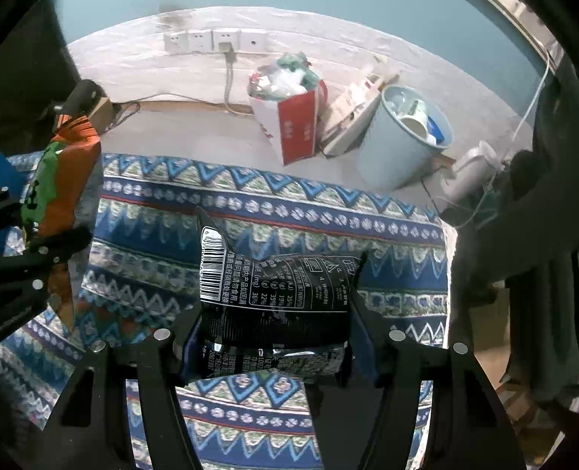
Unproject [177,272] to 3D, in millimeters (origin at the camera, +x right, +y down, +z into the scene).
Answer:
(-109, 37, 206)

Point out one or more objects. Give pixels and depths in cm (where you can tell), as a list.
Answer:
- white kettle [469,173]: 61.7 cm
- barcode [212,265]: 8.9 cm
- pale blue bin [405,138]: 48.2 cm
- orange bag [65,169]

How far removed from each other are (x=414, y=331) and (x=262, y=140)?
706 mm

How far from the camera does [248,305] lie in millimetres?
90

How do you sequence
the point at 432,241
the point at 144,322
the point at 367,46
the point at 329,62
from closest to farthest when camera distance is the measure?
the point at 144,322
the point at 432,241
the point at 367,46
the point at 329,62

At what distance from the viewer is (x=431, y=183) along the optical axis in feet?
2.522

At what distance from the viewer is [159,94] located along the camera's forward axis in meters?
0.678

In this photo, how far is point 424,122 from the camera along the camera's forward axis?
0.445 metres

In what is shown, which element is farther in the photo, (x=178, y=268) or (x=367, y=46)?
(x=367, y=46)

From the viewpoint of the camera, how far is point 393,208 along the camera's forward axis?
23.2 cm

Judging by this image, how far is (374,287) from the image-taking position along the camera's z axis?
218 millimetres

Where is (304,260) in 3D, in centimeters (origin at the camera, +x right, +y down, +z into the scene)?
(0.7, 1.2, 11.3)

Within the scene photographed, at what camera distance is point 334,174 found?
71.4 cm

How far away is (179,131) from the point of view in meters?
0.703

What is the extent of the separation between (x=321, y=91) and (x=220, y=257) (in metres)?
0.564

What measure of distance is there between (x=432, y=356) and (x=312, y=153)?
0.696 metres

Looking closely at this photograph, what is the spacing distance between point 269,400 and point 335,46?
2.496ft
